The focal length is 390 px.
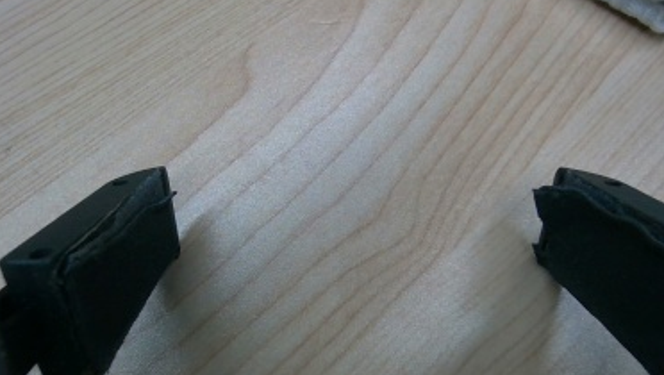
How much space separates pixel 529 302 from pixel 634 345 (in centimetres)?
2.6

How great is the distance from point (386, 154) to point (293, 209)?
0.03 meters

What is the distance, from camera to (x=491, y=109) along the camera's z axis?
11.2cm

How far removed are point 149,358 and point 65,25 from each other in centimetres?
10.8

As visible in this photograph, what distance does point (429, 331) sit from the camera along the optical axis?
8.7cm

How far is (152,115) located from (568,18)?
134 mm

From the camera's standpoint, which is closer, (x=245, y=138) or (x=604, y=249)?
(x=604, y=249)

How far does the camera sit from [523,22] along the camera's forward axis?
0.13 meters

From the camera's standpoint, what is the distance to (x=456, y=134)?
0.356 feet

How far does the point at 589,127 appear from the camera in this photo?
4.33 inches

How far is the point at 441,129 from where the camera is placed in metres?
0.11

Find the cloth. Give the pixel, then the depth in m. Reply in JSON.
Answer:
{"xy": [648, 0], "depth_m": 0.121}

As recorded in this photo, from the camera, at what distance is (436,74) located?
117 mm

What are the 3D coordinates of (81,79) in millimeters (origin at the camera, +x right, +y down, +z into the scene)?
(-75, -32, 115)

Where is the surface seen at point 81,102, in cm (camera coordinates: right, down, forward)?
(-7.3, -2.5, 11.2)

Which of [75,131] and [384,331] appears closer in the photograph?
[384,331]

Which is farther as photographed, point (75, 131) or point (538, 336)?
point (75, 131)

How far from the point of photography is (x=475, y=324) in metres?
0.09
